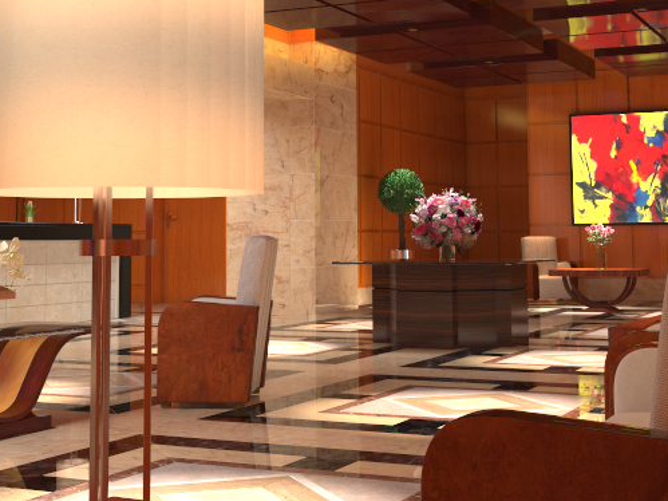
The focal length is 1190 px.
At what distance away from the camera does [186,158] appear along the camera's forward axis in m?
1.23

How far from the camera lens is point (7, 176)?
1.23 m

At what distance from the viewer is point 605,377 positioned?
14.6 feet

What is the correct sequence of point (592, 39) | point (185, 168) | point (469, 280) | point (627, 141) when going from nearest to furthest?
point (185, 168)
point (469, 280)
point (592, 39)
point (627, 141)

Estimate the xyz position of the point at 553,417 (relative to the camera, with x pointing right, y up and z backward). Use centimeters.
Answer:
(44, -33, -242)

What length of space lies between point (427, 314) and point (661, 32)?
5262mm

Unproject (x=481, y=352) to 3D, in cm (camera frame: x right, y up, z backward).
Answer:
(122, -84, -997)

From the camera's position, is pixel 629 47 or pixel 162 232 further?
pixel 162 232

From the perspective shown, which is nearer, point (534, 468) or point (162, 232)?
point (534, 468)

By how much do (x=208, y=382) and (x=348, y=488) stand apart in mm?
2245

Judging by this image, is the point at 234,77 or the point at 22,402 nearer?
the point at 234,77

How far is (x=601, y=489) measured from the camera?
2.32 m

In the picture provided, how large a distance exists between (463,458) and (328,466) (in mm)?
2680

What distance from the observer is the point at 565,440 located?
7.71 ft

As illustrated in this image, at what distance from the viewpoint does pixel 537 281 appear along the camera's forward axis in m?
17.6

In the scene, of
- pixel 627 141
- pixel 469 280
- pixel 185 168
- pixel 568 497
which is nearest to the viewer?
pixel 185 168

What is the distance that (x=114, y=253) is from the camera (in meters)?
1.33

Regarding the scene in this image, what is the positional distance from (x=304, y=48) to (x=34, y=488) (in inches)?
438

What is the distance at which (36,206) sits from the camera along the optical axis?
61.4 ft

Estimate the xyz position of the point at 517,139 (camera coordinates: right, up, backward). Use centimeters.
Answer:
(328, 197, -2114)

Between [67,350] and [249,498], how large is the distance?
249 inches

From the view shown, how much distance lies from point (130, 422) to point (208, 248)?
38.0ft

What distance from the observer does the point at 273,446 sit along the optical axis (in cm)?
555
